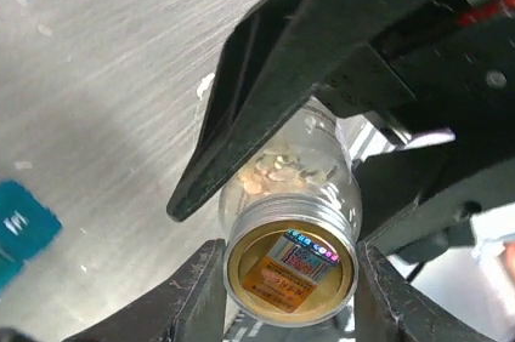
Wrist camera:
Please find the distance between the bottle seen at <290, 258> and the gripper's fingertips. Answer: Estimated at 14 millimetres.
